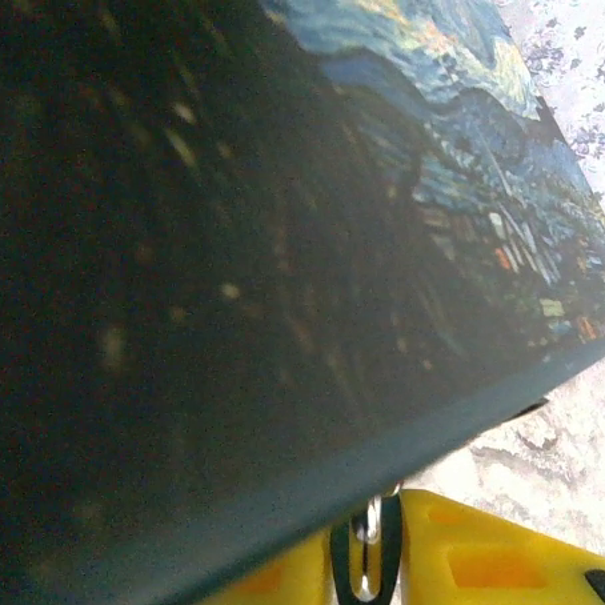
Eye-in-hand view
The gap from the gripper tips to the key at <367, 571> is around 0.012 m.
